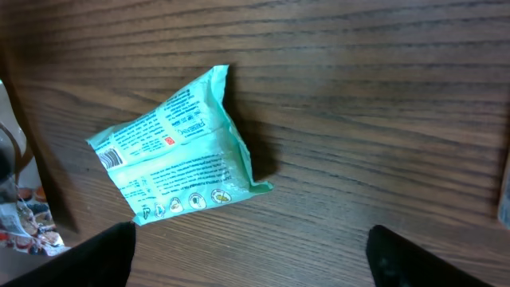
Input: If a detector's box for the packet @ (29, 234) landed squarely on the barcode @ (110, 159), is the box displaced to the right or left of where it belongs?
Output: right
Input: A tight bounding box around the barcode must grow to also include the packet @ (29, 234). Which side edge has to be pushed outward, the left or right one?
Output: left
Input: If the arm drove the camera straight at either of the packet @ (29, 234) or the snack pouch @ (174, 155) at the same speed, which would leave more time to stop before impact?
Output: the packet
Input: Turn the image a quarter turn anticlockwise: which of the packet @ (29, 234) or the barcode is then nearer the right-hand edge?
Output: the packet
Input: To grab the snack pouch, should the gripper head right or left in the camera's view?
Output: left
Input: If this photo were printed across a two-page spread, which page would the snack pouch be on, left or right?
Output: left
